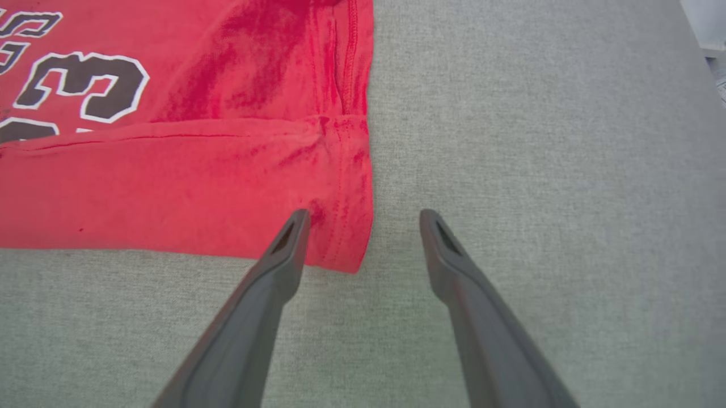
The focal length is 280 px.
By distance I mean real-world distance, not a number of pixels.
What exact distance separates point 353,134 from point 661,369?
8.83 inches

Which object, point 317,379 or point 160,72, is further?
point 160,72

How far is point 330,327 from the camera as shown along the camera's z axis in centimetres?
14.4

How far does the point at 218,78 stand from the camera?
0.496 feet

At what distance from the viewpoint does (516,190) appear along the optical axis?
163 millimetres

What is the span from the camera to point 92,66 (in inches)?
6.34

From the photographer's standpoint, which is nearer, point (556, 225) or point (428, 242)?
point (428, 242)

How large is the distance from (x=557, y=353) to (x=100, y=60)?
1.044 feet

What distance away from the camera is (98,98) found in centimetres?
15.5

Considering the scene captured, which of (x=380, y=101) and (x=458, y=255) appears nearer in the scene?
(x=458, y=255)

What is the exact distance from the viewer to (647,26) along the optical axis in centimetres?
20.7

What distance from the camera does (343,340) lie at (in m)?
0.144

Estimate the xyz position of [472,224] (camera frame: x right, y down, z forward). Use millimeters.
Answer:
(63, 13, 157)

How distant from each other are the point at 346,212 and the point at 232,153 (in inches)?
2.58

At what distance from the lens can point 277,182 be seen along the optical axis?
14.1 centimetres

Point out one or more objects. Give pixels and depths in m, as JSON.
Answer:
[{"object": "red hem", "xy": [341, 227], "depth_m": 0.142}]

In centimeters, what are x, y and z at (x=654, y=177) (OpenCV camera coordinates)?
(19.1, -1.5, 17.2)

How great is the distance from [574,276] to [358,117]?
15.3cm
